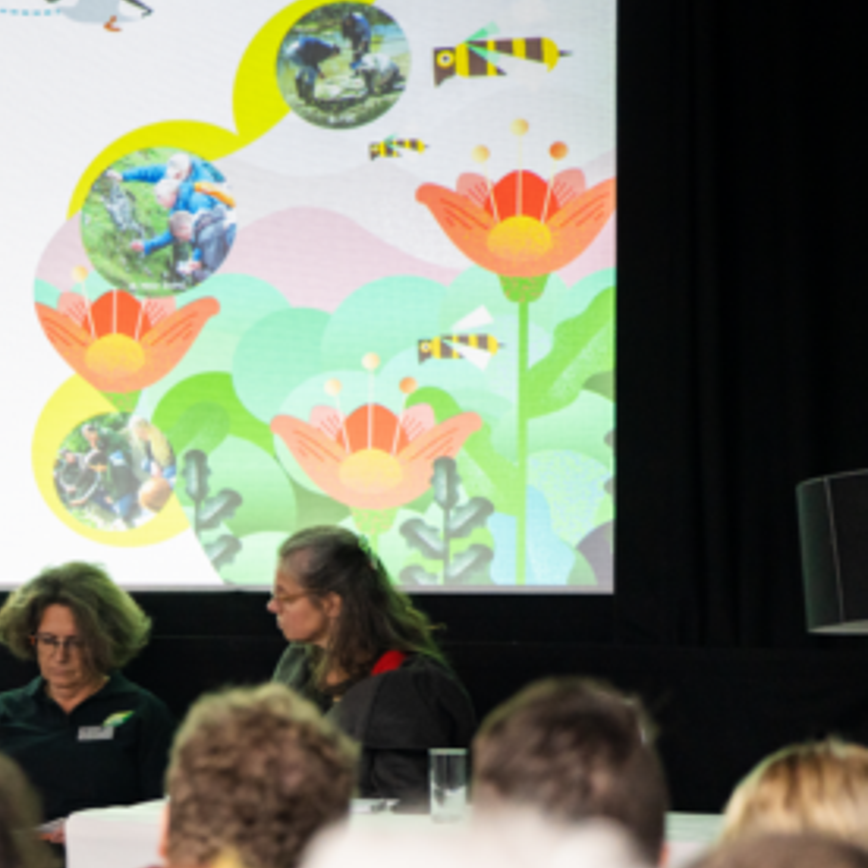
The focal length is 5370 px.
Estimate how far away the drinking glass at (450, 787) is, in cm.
964.5
